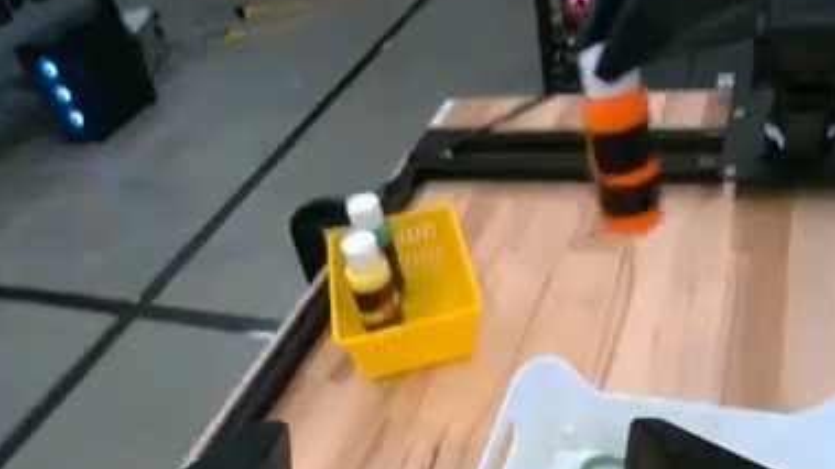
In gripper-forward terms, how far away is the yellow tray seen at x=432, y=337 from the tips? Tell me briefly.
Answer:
40.8 centimetres more.
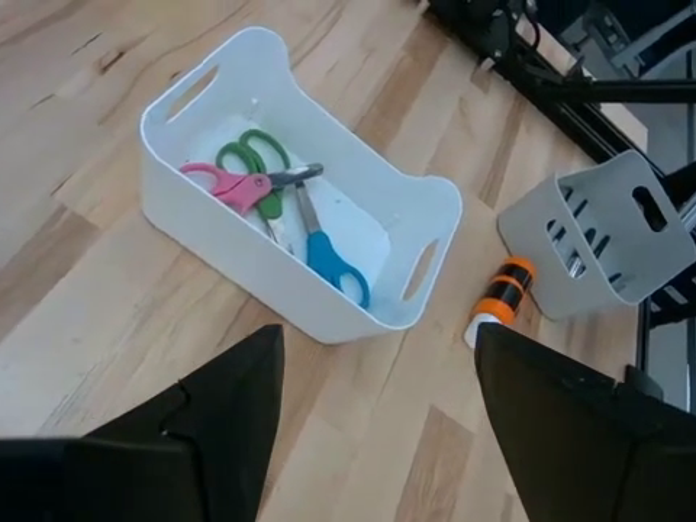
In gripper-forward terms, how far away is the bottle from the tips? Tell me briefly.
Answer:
26.9 centimetres more.
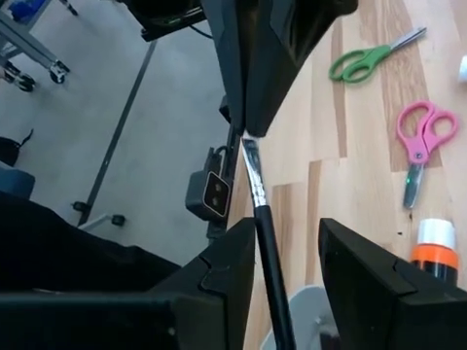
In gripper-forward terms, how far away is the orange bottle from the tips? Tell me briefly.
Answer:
11.0 centimetres more.
